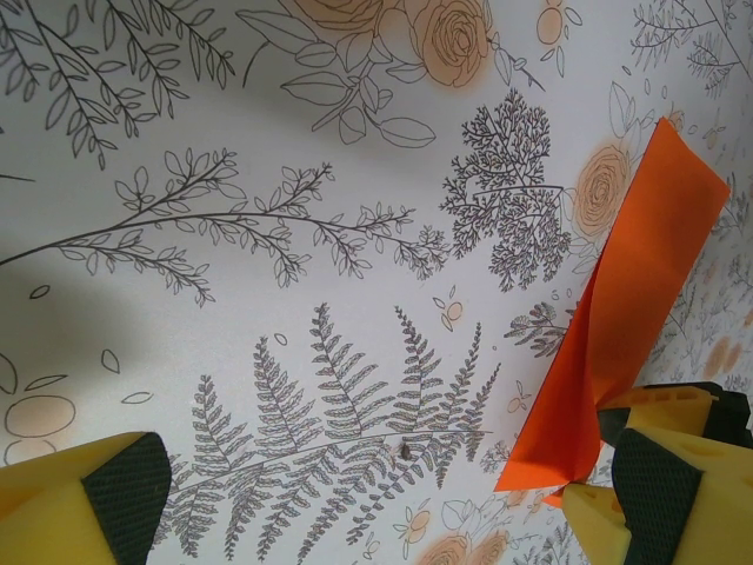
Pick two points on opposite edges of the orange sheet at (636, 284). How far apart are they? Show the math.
Physical size ≈ 19.3 cm
Edge pixels: (547, 485), (694, 155)
Size in the image = √((694 − 547)² + (485 − 155)²) = 361 px
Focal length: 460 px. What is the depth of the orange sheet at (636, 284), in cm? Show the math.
Depth = focal length × physical size ÷ size in the image = 460 × 19.3 ÷ 361 = 24.6 cm
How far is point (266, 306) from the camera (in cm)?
12.6
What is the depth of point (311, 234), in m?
0.127
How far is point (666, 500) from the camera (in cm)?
7.7
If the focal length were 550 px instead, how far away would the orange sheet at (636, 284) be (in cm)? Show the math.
Depth = focal length × physical size ÷ size in the image = 550 × 19.3 ÷ 361 = 29.4 cm
